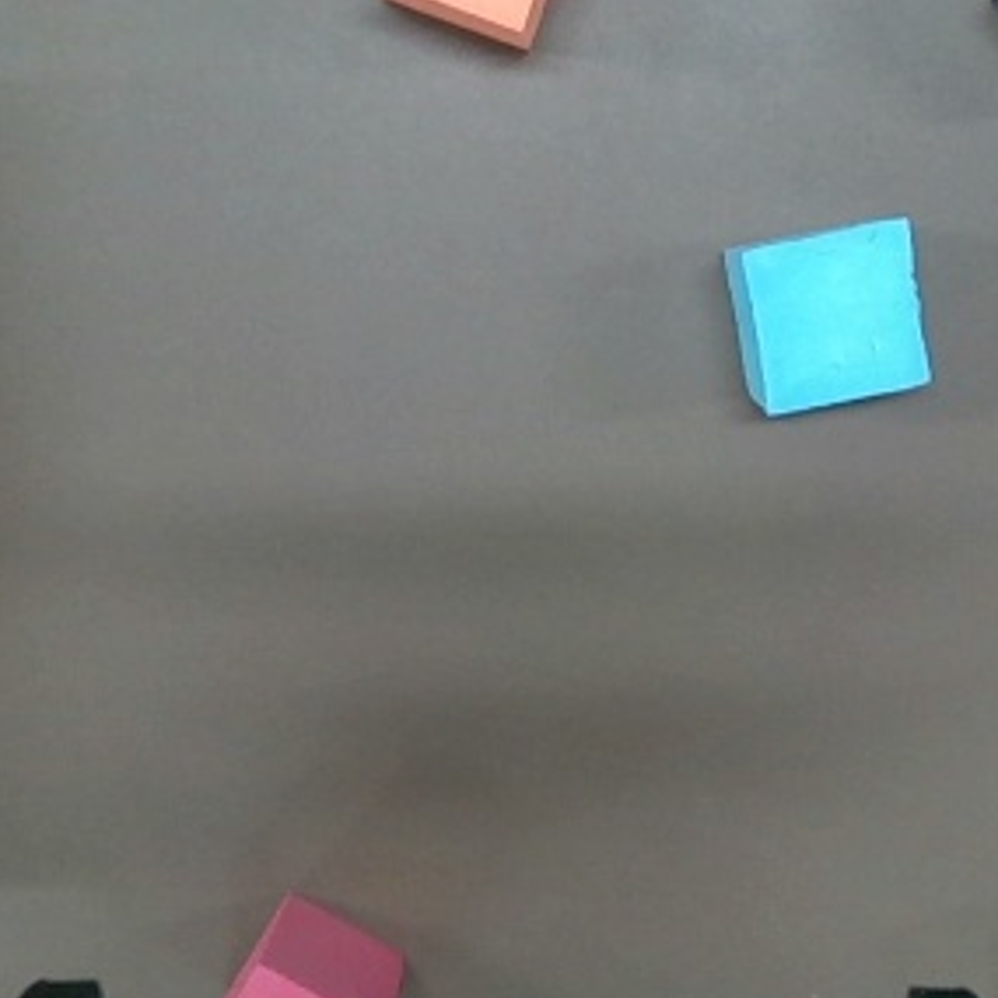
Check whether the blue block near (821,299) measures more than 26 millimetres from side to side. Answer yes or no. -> yes
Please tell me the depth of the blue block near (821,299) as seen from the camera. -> about 479 millimetres
